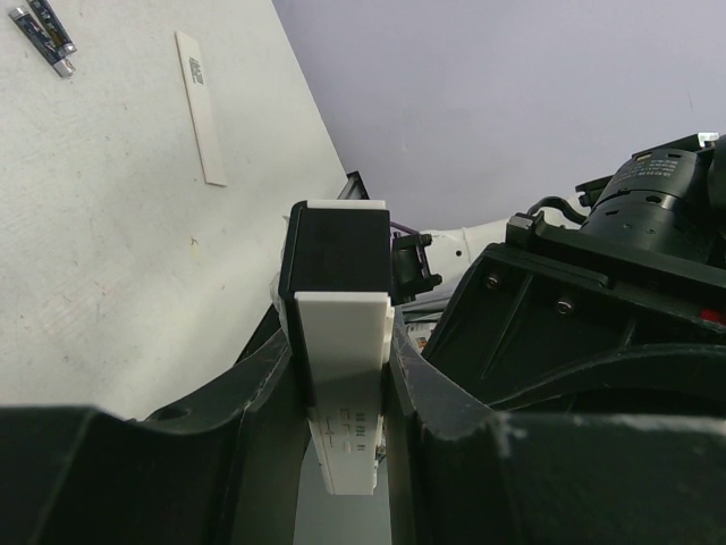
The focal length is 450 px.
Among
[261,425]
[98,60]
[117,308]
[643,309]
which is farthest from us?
[98,60]

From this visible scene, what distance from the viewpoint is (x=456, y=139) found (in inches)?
29.17

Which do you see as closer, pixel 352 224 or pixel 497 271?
pixel 352 224

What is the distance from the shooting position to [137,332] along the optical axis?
31.0 centimetres

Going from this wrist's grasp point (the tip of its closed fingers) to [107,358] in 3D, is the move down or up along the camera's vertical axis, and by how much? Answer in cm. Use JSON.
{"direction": "down", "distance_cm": 3.5}

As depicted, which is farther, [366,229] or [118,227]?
[118,227]

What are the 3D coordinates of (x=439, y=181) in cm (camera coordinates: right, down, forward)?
(13.9, -17.0, 78.7)

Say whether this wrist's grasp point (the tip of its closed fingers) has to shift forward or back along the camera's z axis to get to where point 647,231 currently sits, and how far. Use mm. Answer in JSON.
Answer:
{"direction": "forward", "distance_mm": 37}

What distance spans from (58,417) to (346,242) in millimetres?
67

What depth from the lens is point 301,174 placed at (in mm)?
606

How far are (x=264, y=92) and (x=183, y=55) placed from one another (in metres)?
0.15

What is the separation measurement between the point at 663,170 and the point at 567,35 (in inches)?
21.01

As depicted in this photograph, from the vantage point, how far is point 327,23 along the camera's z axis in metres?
0.67

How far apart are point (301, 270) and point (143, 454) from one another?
0.05 m

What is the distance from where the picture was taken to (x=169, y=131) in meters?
0.39

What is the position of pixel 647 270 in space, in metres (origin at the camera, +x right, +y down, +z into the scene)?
(0.104, -0.003, 0.160)

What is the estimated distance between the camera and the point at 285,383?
9.7 cm

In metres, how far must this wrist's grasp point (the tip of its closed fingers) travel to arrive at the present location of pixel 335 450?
0.04

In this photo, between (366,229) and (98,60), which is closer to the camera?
(366,229)

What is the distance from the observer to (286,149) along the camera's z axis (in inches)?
22.90

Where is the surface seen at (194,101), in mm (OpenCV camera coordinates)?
(-159, -169, 424)

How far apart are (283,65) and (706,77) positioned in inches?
24.29

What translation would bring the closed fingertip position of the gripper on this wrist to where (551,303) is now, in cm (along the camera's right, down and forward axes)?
(8.0, -0.7, 2.4)

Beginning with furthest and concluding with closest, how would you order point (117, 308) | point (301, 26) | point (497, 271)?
point (301, 26), point (117, 308), point (497, 271)

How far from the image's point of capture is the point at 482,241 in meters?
0.49

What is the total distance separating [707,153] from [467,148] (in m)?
0.55

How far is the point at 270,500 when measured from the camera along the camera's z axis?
8.4cm
